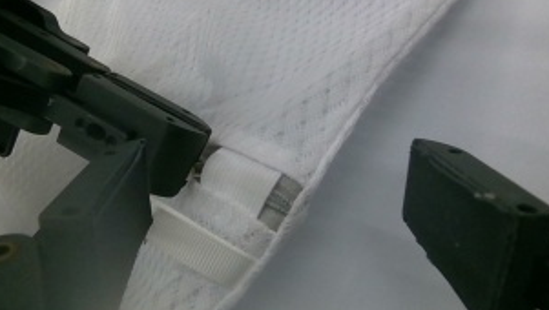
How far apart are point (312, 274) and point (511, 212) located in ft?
0.31

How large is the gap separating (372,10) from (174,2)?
13.6 centimetres

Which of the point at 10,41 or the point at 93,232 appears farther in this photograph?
the point at 10,41

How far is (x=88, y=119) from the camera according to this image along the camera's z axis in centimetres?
12.1

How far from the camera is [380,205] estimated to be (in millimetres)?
156

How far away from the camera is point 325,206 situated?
163mm

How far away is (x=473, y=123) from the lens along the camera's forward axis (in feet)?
0.52

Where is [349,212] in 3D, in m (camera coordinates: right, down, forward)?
(0.029, 0.022, 0.159)

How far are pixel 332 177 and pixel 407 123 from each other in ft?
0.12

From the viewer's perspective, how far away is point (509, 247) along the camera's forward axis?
70 mm

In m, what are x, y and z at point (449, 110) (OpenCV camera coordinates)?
(0.069, -0.018, 0.163)

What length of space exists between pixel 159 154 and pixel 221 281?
6.2 cm

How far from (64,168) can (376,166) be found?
169 mm

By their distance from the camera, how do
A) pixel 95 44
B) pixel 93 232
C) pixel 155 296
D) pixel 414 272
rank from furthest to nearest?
pixel 95 44
pixel 155 296
pixel 414 272
pixel 93 232

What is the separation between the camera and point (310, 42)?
20.0 centimetres

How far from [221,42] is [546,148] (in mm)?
158

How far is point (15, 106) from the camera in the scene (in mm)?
110

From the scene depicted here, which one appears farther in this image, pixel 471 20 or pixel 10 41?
pixel 471 20

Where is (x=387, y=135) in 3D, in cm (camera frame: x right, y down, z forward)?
(4.6, -0.8, 16.7)

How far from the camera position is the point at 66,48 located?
0.456ft

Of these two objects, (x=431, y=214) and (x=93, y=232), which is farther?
(x=431, y=214)

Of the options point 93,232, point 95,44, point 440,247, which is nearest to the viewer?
point 93,232

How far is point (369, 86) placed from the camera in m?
0.17
